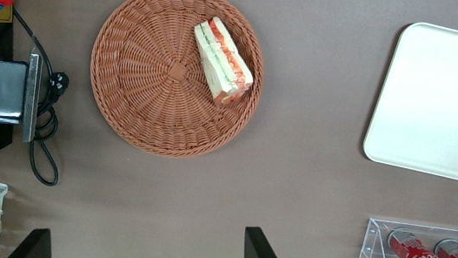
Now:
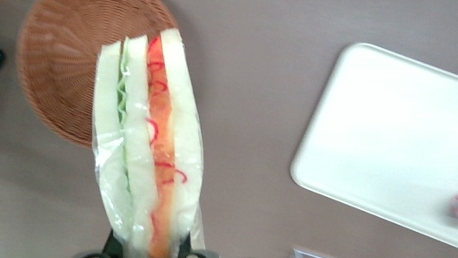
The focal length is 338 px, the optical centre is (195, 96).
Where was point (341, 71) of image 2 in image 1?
[401, 50]
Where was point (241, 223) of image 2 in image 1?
[319, 203]
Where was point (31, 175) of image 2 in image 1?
[108, 192]
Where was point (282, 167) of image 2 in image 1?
[352, 146]
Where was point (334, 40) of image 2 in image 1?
[391, 23]
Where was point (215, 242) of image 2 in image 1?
[297, 225]
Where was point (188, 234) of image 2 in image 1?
on the gripper
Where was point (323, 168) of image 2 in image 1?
[391, 141]
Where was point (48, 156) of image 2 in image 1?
[123, 171]
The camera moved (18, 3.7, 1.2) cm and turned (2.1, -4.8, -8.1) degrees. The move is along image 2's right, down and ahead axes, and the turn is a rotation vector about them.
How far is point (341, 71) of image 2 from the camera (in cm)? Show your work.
Same point in image 1: (401, 50)
Lens distortion: small
Without the rotation = (401, 50) rotated by (-2.1, 4.8, 8.1) degrees = (445, 93)
Shift in x = 445 − 341 = 104 px
Pixels from centre = 445 − 195 = 250 px
Depth = (focal length × move right − pixels from centre × move ahead) / shift = (338 × 18 − 250 × 1.2) / 104 = (6084 − 300) / 104 = 5784 / 104 = 55.6 cm
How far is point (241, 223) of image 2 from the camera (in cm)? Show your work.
Same point in image 1: (319, 203)
Lens distortion: small
Without the rotation = (319, 203) rotated by (-2.1, 4.8, 8.1) degrees = (336, 240)
Shift in x = 336 − 241 = 95 px
Pixels from centre = 336 − 195 = 141 px
Depth = (focal length × move right − pixels from centre × move ahead) / shift = (338 × 18 − 141 × 1.2) / 95 = (6084 − 169.2) / 95 = 5914.8 / 95 = 62.3 cm
